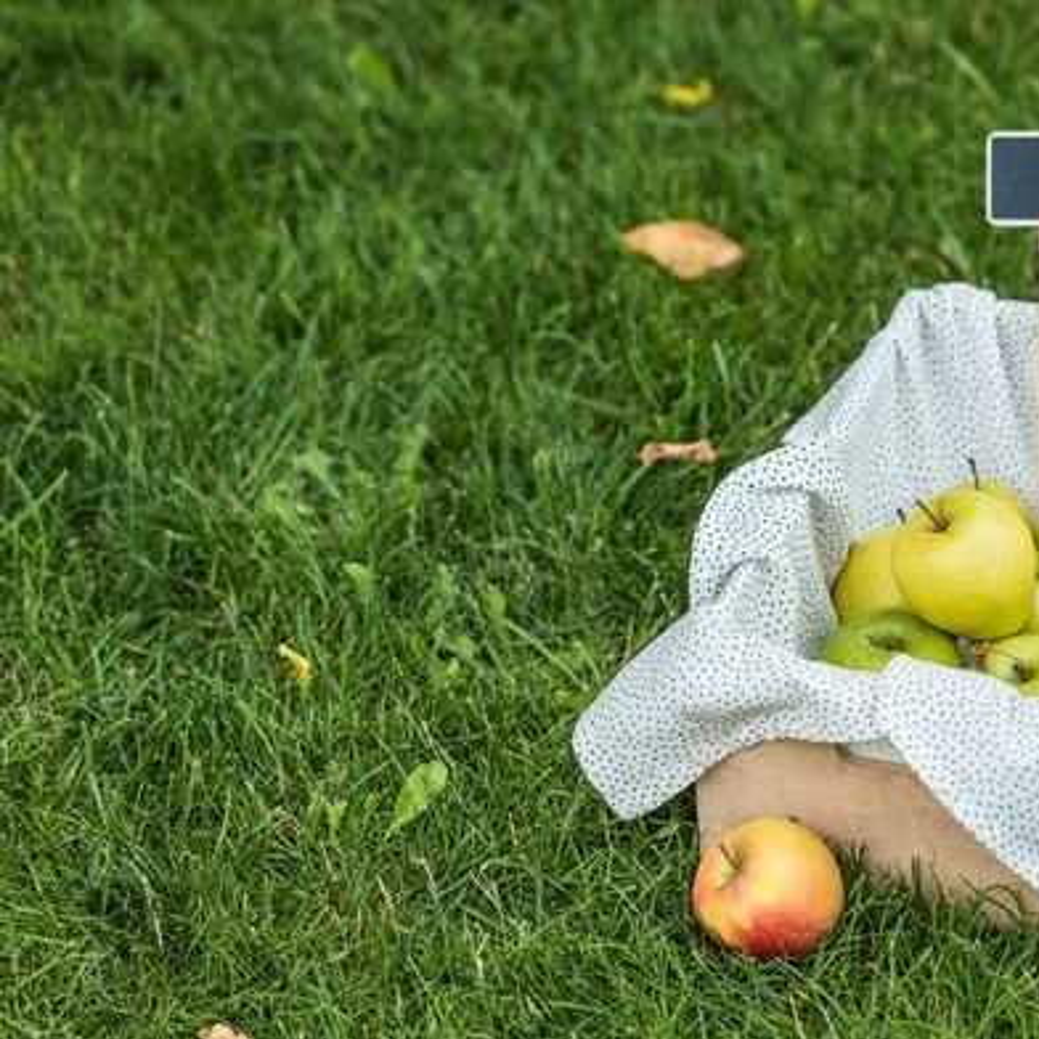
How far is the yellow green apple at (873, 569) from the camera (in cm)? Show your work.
Opposite edges: (901, 527), (840, 623)
Physical size ≈ 14.2 cm
Size in the image = √((901 − 840)² + (623 − 527)²) = 114 px
Focal length ≈ 2060 px
Depth = focal length × physical size ÷ size in the image = 2060 × 14.2 ÷ 114 = 256.6 cm
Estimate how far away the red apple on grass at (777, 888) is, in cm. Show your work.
Opposite edges: (690, 891), (845, 891)
Physical size ≈ 17.0 cm
Size in the image = 845 − 690 = 155 px
Depth = focal length × physical size ÷ size in the image = 2060 × 17.0 ÷ 155 = 225.9 cm
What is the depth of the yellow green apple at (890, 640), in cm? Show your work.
Opposite edges: (819, 655), (958, 647)
Physical size ≈ 16.4 cm
Size in the image = √((958 − 819)² + (655 − 647)²) = 139 px
Depth = focal length × physical size ÷ size in the image = 2060 × 16.4 ÷ 139 = 243.1 cm
